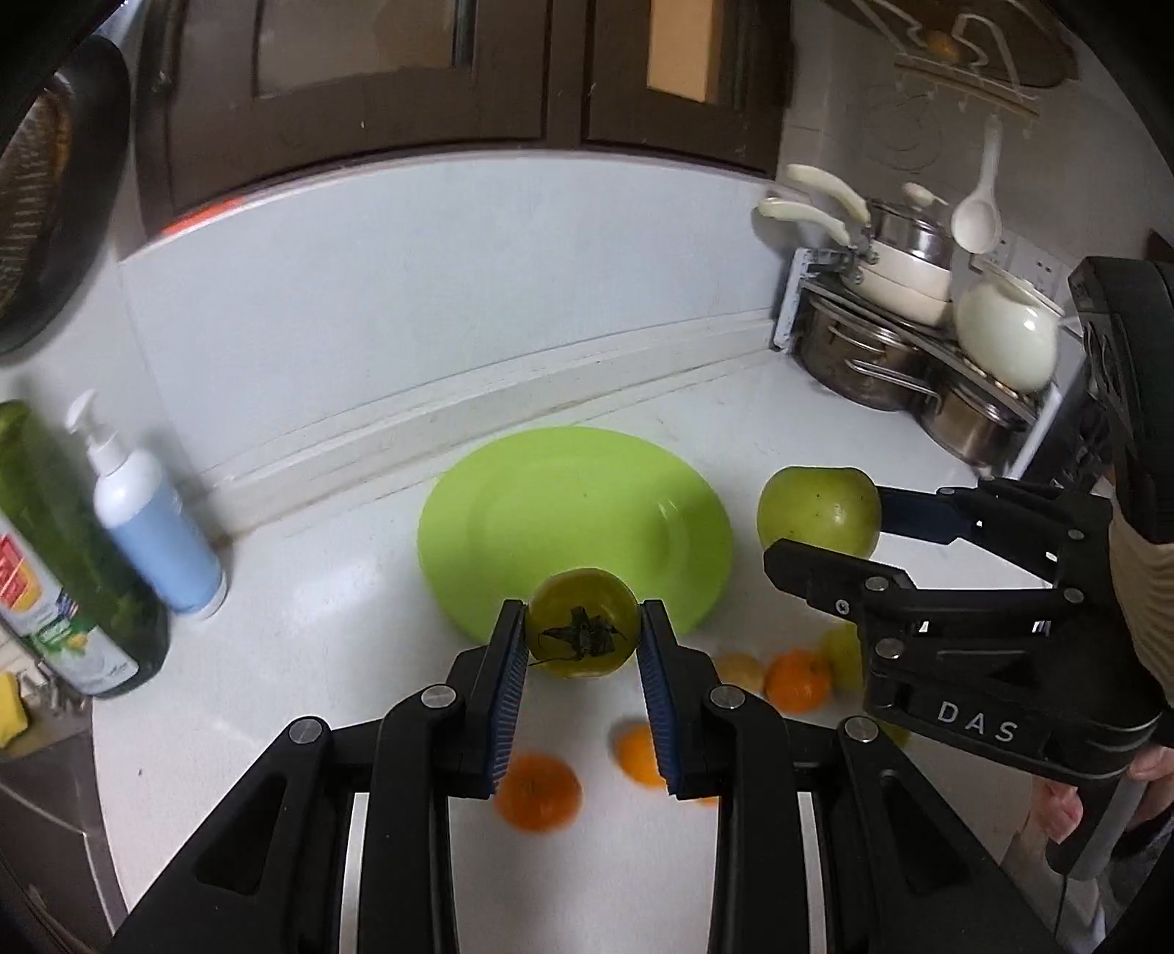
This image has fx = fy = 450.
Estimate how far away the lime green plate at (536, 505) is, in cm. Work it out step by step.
Real size ≈ 22.3 cm
Edges: (417, 538), (729, 526)
Size in the image = √((729 − 417)² + (538 − 526)²) = 312 px
Depth = focal length × real size ÷ size in the image = 450 × 22.3 ÷ 312 = 32.2 cm
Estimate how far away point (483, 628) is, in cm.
25.1
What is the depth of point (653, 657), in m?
0.09
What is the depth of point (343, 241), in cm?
24.6
